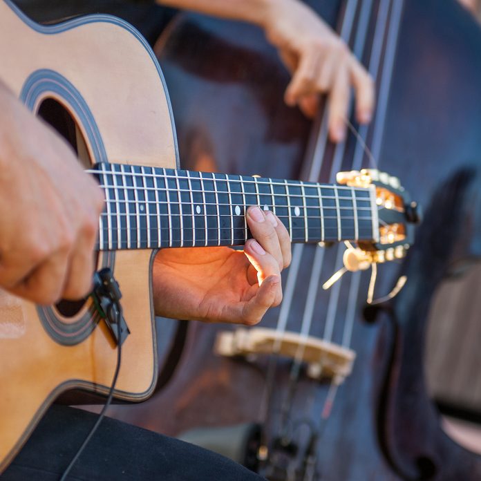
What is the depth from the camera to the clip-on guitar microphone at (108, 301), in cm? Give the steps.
Opposite edges: (96, 271), (123, 343)
Physical size across the view: about 5.2 cm
Apparent size = sqrt((123 - 96)^2 + (343 - 271)^2) = 77 px
Focal length: about 1750 px
Distance = focal length * physical size / apparent size = 1750 * 5.2 / 77 = 118.2 cm
